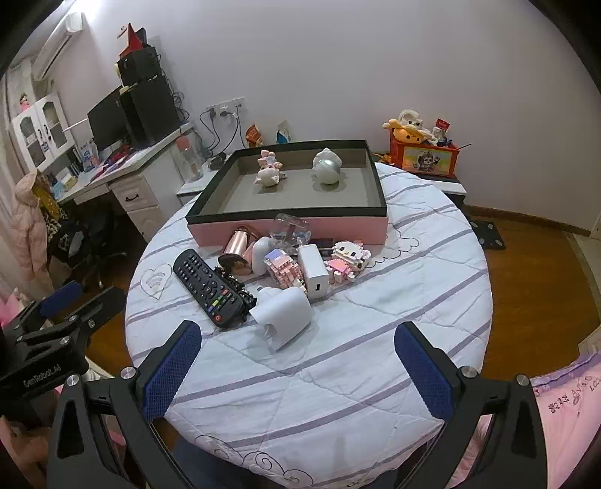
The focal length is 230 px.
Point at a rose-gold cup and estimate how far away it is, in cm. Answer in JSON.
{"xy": [237, 248], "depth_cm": 28.3}
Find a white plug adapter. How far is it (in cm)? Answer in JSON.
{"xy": [284, 314], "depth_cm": 20.7}
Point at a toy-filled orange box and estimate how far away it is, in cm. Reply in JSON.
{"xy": [425, 152], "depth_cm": 87.1}
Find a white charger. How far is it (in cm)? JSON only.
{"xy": [314, 271], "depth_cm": 24.1}
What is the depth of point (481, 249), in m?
0.265
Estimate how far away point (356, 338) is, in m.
0.216
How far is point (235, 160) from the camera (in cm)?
45.9
